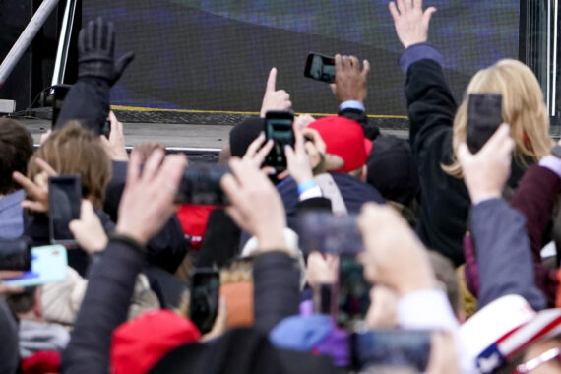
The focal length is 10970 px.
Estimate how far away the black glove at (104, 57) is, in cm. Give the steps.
Edges: (108, 20), (108, 86)
Real span across the line of sight: about 19.1 cm
Span in the image = 86 - 20 = 66 px
Distance = focal length * real span / span in the image = 10970 * 19.1 / 66 = 3174.7 cm
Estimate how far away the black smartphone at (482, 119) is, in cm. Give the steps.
Edges: (479, 93), (476, 153)
Real span across the line of sight: about 13.5 cm
Span in the image = sqrt((479 - 476)^2 + (153 - 93)^2) = 60 px
Distance = focal length * real span / span in the image = 10970 * 13.5 / 60 = 2468.2 cm
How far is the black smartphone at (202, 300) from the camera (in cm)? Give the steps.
Edges: (205, 268), (202, 332)
Real span across the line of sight: about 15.1 cm
Span in the image = sqrt((205 - 202)^2 + (332 - 268)^2) = 64 px
Distance = focal length * real span / span in the image = 10970 * 15.1 / 64 = 2588.2 cm
